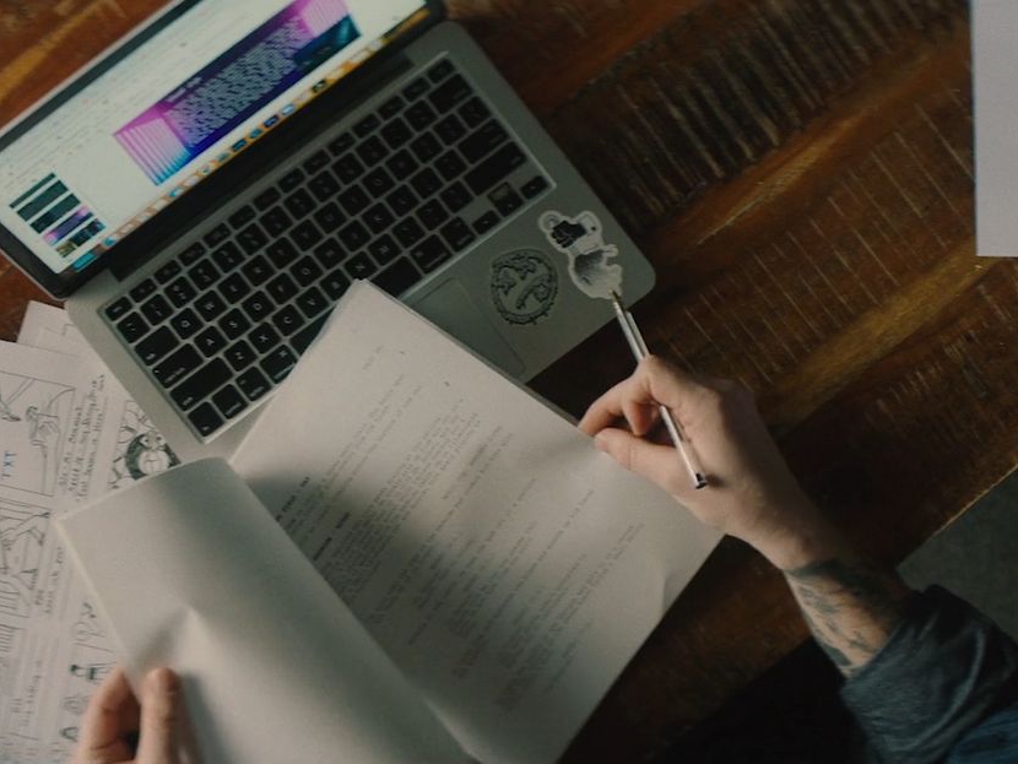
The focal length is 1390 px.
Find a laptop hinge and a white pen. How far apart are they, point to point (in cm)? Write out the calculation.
Laptop hinge: at (256, 163), depth ~ 91.1 cm
White pen: at (662, 411), depth ~ 85.2 cm
Offset across the image ~ 30.1 cm
Depth offset = 91.1 - 85.2 = 5.9 cm
Straight-line distance = sqrt(offset across the image**2 + depth offset**2) = sqrt(30.1**2 + 5.9**2) = 30.7 cm
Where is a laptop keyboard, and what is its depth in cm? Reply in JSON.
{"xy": [323, 244], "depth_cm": 90.9}
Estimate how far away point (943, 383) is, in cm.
90.7
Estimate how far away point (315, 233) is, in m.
0.911
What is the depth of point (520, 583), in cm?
88.3
